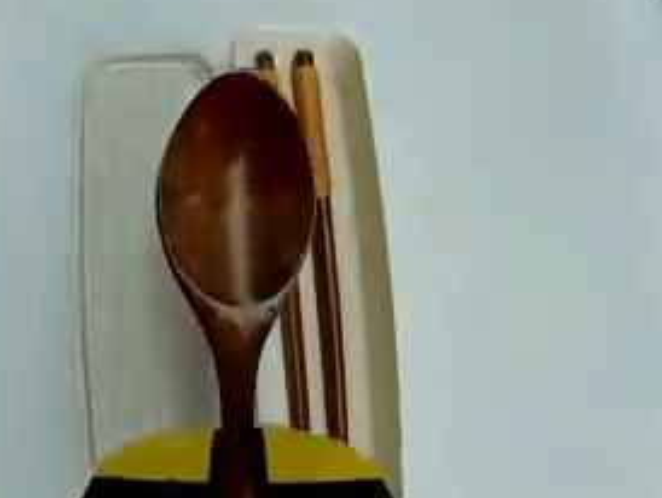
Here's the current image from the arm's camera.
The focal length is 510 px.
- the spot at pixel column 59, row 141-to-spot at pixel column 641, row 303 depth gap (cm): 8
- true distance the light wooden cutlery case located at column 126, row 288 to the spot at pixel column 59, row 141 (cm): 6
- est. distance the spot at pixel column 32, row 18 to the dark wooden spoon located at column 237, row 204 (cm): 14
